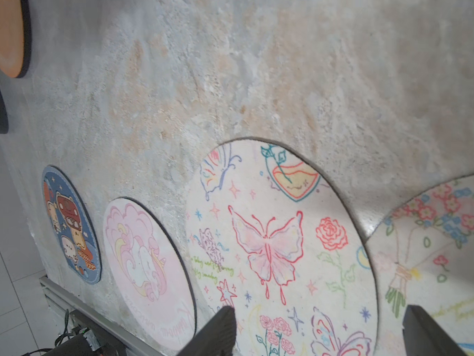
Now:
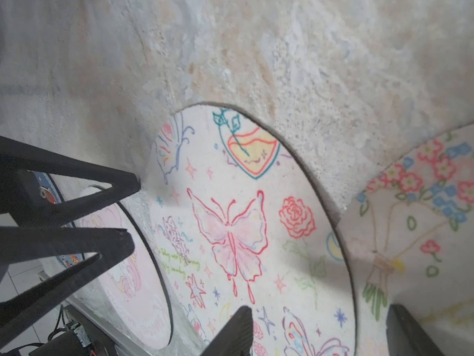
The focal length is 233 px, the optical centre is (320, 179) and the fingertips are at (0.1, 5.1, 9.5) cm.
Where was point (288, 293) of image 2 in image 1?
[319, 295]
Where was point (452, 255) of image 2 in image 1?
[457, 267]
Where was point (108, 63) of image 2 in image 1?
[158, 95]
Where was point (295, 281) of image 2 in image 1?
[326, 285]
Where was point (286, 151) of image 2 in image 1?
[325, 181]
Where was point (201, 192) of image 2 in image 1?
[243, 209]
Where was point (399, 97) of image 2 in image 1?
[418, 151]
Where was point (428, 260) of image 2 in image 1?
[439, 270]
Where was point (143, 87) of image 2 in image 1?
[192, 119]
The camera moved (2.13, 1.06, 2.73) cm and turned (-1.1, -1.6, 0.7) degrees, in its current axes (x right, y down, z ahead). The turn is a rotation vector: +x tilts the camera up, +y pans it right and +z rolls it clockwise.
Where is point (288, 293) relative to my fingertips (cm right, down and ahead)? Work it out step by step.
Same point in image 1: (319, 295)
Lens distortion: small
With the camera's turn undone = (319, 295) rotated by (1.1, 1.6, -0.7) degrees = (327, 289)
Parallax in x = 327 - 288 = 39 px
Pixels from centre = 327 - 320 = 7 px
Depth = (focal length * move right - pixels from centre * move ahead) / parallax = (233 * 2.13 - 7 * 2.73) / 39 = (496.29 - 19.11) / 39 = 477.18 / 39 = 12.2 cm
Right of the camera: about -1.7 cm
Down from the camera: about 5.5 cm
Offset = (right, down, depth) - fingertips = (-1.7, 5.5, 12.2) - (0.1, 5.1, 9.5) = (-1.8, 0.4, 2.7) cm
Is that point where the fingertips would close? no
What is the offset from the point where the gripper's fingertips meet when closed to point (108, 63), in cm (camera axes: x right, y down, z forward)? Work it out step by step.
Same point in image 1: (158, 95)
Lens distortion: small
With the camera's turn undone = (158, 95) rotated by (1.1, 1.6, -0.7) degrees = (165, 93)
Parallax in x = 165 - 108 = 57 px
Pixels from centre = 165 - 320 = -155 px
Depth = (focal length * move right - pixels from centre * move ahead) / parallax = (233 * 2.13 - (-155) * 2.73) / 57 = (496.29 - (-423.15)) / 57 = 919.44 / 57 = 16.1 cm
Right of the camera: about -14.7 cm
Down from the camera: about -7.5 cm
Offset = (right, down, depth) - fingertips = (-14.7, -7.5, 16.1) - (0.1, 5.1, 9.5) = (-14.8, -12.6, 6.6) cm
Is that point where the fingertips would close? no
